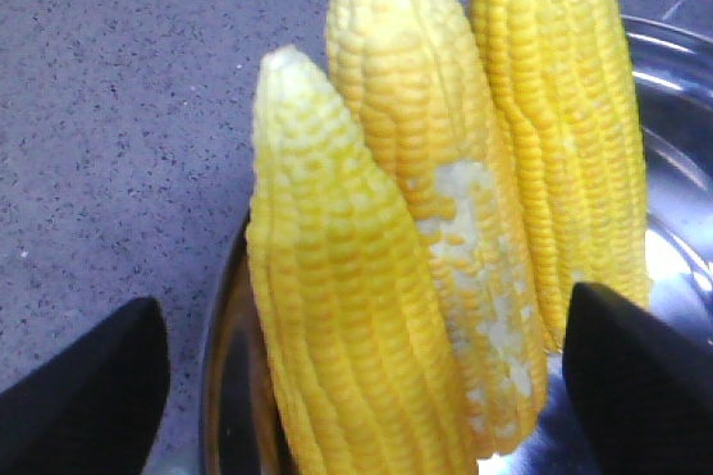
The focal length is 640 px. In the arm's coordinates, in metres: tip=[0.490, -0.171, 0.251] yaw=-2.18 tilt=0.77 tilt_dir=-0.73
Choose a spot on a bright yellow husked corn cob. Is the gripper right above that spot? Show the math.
Bright yellow husked corn cob: pixel (548, 27)
Spot straight below the gripper: (347, 351)
Error right in the image ≈ 0.052 m
Error up in the image ≈ 0.085 m
Image right, in the arm's axes = (cos(yaw), sin(yaw)) = (cos(-2.18), sin(-2.18)) = (-0.572, -0.820)
Image up, in the arm's axes = (-sin(yaw), cos(yaw)) = (0.820, -0.572)
Move = error right × image right + error up × image up = 0.052 × (-0.572, -0.820) + 0.085 × (0.820, -0.572) = (0.040, -0.091) m
Target = tip + move = (0.490, -0.171) + (0.040, -0.091) = (0.530, -0.262) m
Length of the move = √(0.040² + (-0.091)²) = 0.099 m
Lined up (within 0.02 m)? 0.099 ≥ 0.02, so no
